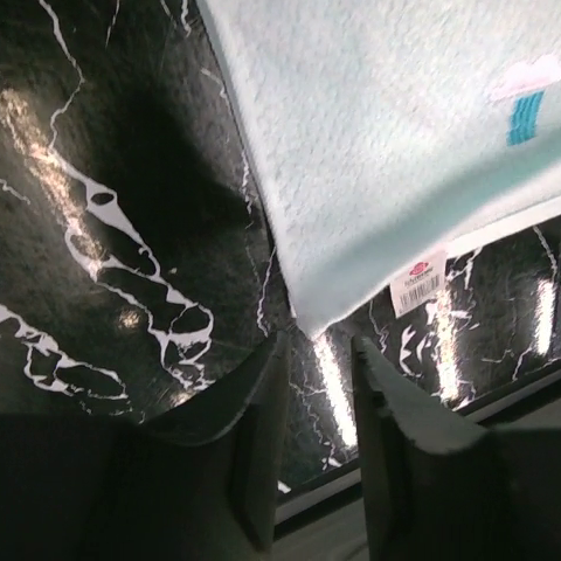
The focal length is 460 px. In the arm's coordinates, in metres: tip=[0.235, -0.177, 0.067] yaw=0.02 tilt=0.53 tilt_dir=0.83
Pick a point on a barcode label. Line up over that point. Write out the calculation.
Barcode label: pixel (418, 285)
Spot straight below the gripper: (270, 270)
Error right in the image ~ 0.076 m
Error up in the image ~ -0.022 m
Image right, in the arm's axes = (cos(yaw), sin(yaw)) = (cos(0.02), sin(0.02)) = (1.000, 0.020)
Image up, in the arm's axes = (-sin(yaw), cos(yaw)) = (-0.020, 1.000)
Move = error right * image right + error up * image up = 0.076 * (1.000, 0.020) + (-0.022) * (-0.020, 1.000) = (0.076, -0.020) m
New position = tip + move = (0.235, -0.177) + (0.076, -0.020) = (0.311, -0.197) m
Distance to move = sqrt(0.076**2 + (-0.020)**2) = 0.079 m
Lined up to begin with (within 0.02 m)? 0.079 >= 0.02, so no
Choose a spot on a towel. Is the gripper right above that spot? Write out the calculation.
Towel: pixel (413, 129)
Spot straight below the gripper: (270, 270)
Error right in the image ~ 0.057 m
Error up in the image ~ 0.058 m
Image right, in the arm's axes = (cos(yaw), sin(yaw)) = (cos(0.02), sin(0.02)) = (1.000, 0.020)
Image up, in the arm's axes = (-sin(yaw), cos(yaw)) = (-0.020, 1.000)
Move = error right * image right + error up * image up = 0.057 * (1.000, 0.020) + 0.058 * (-0.020, 1.000) = (0.056, 0.059) m
New position = tip + move = (0.235, -0.177) + (0.056, 0.059) = (0.291, -0.118) m
Distance to move = sqrt(0.056**2 + 0.059**2) = 0.081 m
Lined up (within 0.02 m)? 0.081 >= 0.02, so no
